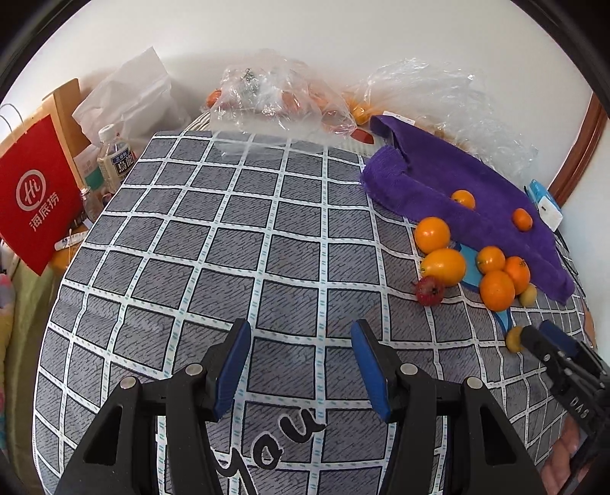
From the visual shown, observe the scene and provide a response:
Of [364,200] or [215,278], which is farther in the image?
[364,200]

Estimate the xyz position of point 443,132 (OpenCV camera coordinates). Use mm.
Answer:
(273, -254, 336)

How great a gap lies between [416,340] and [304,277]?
89 mm

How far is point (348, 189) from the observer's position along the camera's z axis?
21.4 centimetres

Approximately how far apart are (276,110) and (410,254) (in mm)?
234

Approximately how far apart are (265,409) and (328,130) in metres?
0.281

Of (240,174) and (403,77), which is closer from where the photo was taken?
(240,174)

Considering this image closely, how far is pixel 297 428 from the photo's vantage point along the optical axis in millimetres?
100

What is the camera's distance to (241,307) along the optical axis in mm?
137

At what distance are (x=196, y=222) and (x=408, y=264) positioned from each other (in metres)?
0.173

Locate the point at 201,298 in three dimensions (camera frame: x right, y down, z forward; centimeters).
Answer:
(-6.2, 2.1, 13.3)

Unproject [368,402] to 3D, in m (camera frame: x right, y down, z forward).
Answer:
(0.038, 0.078, 0.112)

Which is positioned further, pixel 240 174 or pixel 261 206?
pixel 240 174

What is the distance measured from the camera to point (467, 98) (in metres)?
0.293

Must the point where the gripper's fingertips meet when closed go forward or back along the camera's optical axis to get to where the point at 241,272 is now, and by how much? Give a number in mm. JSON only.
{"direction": "forward", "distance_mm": 21}

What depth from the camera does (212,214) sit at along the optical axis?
177 mm

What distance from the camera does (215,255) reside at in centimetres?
15.6

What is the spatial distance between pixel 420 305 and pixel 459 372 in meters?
0.062

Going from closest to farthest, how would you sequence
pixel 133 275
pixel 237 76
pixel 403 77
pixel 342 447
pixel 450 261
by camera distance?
pixel 342 447
pixel 133 275
pixel 450 261
pixel 237 76
pixel 403 77

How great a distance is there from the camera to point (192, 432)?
0.148 ft

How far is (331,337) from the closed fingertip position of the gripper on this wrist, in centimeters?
2.1

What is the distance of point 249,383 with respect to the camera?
111 mm

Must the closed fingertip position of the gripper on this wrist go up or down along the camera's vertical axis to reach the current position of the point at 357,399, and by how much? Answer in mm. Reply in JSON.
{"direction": "down", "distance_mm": 41}

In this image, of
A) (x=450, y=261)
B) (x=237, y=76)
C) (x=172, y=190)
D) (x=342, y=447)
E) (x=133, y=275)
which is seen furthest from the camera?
(x=237, y=76)

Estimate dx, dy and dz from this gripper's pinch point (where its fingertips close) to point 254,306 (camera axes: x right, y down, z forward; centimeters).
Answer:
(-2.8, -0.9, 0.9)

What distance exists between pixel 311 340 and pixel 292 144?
0.208m

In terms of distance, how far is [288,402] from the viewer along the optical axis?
10.8 cm
